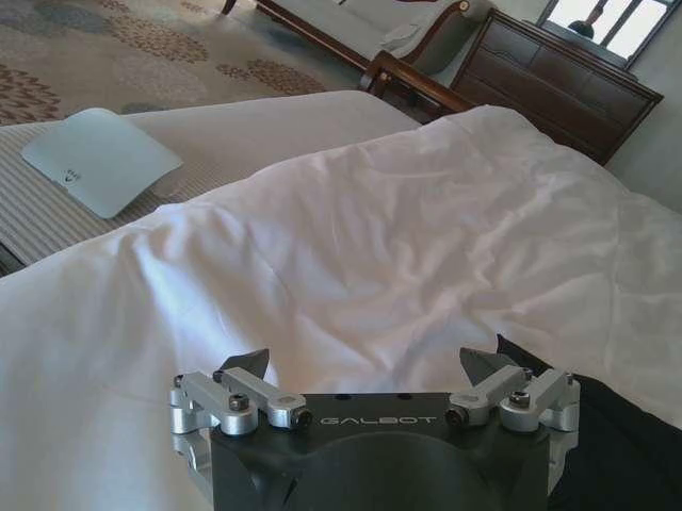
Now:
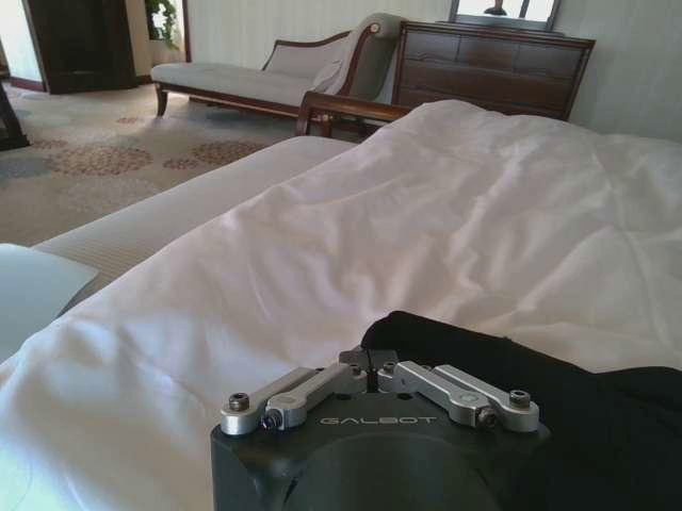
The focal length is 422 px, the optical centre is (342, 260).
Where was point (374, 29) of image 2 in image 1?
[463, 6]
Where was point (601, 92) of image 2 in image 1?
[647, 147]
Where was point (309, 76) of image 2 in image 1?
[382, 28]
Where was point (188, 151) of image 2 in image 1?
[243, 61]
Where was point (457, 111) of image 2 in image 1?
[513, 123]
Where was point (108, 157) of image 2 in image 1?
[166, 39]
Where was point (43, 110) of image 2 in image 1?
out of view
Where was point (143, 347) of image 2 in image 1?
[258, 242]
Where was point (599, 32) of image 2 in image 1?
[669, 90]
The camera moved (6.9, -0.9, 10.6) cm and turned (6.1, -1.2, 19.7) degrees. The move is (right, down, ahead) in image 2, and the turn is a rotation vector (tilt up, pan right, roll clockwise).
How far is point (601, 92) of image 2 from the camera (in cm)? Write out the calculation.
Same point in image 1: (647, 147)
Lens distortion: small
Corrected for the turn = (647, 147) rotated by (-6.1, 1.2, -19.7) degrees = (602, 97)
Disparity in y = 97 - 92 = 5 px, too small to triangulate
Estimated depth ~ 282.4 cm
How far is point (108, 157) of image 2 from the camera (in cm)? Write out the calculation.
Same point in image 1: (166, 39)
Lens distortion: small
Corrected for the turn = (166, 39) rotated by (-6.1, 1.2, -19.7) degrees = (129, 160)
Disparity in x = 129 - 108 = 21 px
Pixels from centre = 129 - 342 = -213 px
Depth = (focal length * move right - pixels from centre * move ahead) / disparity = (422 * 6.9 - (-213) * 10.6) / 21 = (2911.8 - (-2257.8)) / 21 = 5169.6 / 21 = 246.2 cm
